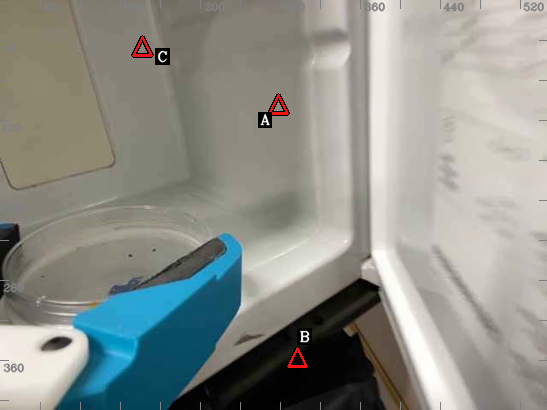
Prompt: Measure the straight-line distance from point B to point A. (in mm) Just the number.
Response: 187

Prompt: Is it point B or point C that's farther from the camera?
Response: point C

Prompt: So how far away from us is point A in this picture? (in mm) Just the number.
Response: 301

